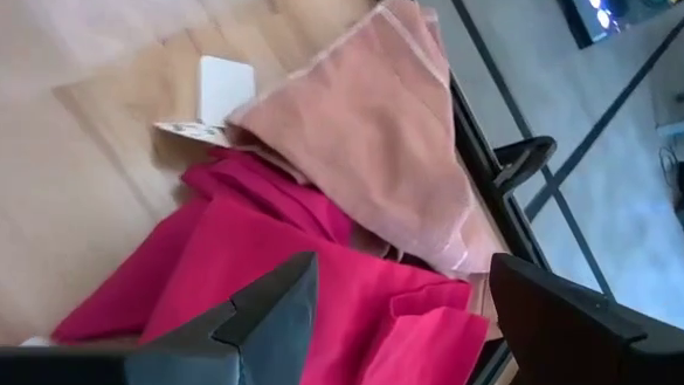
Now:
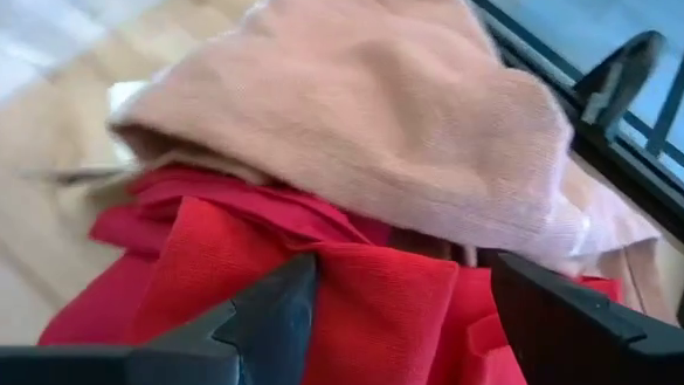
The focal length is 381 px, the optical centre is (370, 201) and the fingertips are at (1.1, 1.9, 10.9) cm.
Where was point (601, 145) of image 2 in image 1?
[499, 200]
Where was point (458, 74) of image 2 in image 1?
[428, 153]
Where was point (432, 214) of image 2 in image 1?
[387, 228]
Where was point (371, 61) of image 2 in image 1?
[382, 123]
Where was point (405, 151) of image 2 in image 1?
[386, 191]
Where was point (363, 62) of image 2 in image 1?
[377, 122]
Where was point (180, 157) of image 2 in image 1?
[259, 151]
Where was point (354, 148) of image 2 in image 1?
[361, 182]
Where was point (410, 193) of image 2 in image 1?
[381, 215]
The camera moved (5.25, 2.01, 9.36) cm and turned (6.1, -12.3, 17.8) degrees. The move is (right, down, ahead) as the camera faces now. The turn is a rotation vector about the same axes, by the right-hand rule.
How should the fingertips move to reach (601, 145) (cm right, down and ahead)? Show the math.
Match in image 1: (499, 200)
Lens distortion: small
Corrected for the turn = (499, 200) rotated by (-6.1, 12.3, -17.8) degrees = (597, 185)
Parallax in y = 185 − 145 = 40 px
Pixels from centre = 185 − 201 = -16 px
Depth = (focal length × move down − pixels from centre × move ahead) ÷ parallax = (381 × 2.01 − (-16) × 9.36) ÷ 40 = (765.81 − (-149.76)) ÷ 40 = 915.57 ÷ 40 = 22.9 cm
Right of the camera = (x − centre x) × depth ÷ focal length = (601 − 370) × 22.9 ÷ 381 = 13.9 cm
Down from the camera = (y − centre y) × depth ÷ focal length = (145 − 201) × 22.9 ÷ 381 = -3.4 cm
Offset = (right, down, depth) − fingertips = (13.9, -3.4, 22.9) − (1.1, 1.9, 10.9) = (12.8, -5.3, 12.0) cm
Between the fingers? no
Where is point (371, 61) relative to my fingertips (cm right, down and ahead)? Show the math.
Match in image 1: (382, 123)
Lens distortion: small
Corrected for the turn = (382, 123) rotated by (-6.1, 12.3, -17.8) degrees = (445, 150)
Parallax in y = 150 − 61 = 89 px
Pixels from centre = 150 − 201 = -51 px
Depth = (focal length × move down − pixels from centre × move ahead) ÷ parallax = (381 × 2.01 − (-51) × 9.36) ÷ 89 = (765.81 − (-477.36)) ÷ 89 = 1243.17 ÷ 89 = 14.0 cm
Right of the camera = (x − centre x) × depth ÷ focal length = (371 − 370) × 14.0 ÷ 381 = 0.0 cm
Down from the camera = (y − centre y) × depth ÷ focal length = (61 − 201) × 14.0 ÷ 381 = -5.1 cm
Offset = (right, down, depth) − fingertips = (0.0, -5.1, 14.0) − (1.1, 1.9, 10.9) = (-1.1, -7.0, 3.1) cm
Between the fingers? no
